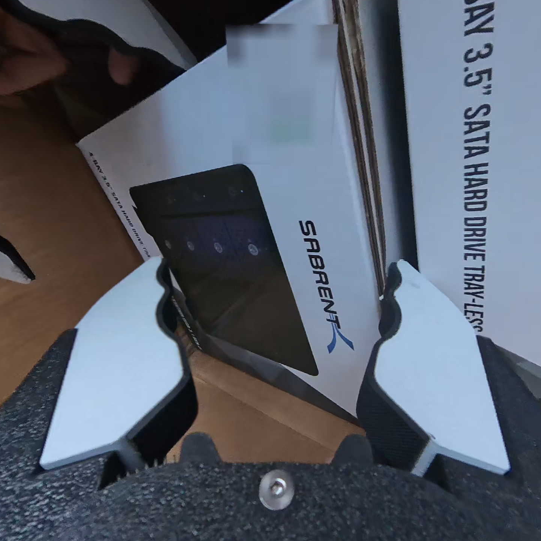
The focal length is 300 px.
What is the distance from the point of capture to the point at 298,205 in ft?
0.430

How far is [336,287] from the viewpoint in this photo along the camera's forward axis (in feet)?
0.465

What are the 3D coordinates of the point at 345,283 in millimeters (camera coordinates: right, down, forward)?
(35, 6, 137)

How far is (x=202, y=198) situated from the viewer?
17.5cm

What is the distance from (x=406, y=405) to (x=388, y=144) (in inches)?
3.44

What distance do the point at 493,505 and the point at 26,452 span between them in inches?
3.30

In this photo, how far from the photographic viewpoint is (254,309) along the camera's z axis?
0.670 ft

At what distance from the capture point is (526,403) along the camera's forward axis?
64 mm

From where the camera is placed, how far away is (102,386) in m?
0.069

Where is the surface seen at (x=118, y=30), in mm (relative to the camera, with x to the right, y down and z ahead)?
(-64, -101, 135)

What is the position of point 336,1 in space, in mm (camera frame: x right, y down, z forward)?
(19, -76, 87)

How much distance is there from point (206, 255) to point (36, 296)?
14.9cm

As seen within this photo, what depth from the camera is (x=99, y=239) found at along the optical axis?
0.278 m

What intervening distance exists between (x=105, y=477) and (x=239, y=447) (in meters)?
0.196

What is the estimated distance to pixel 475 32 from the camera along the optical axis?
77 millimetres

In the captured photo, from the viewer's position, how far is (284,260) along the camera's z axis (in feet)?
0.513

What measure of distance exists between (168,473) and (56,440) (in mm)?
26
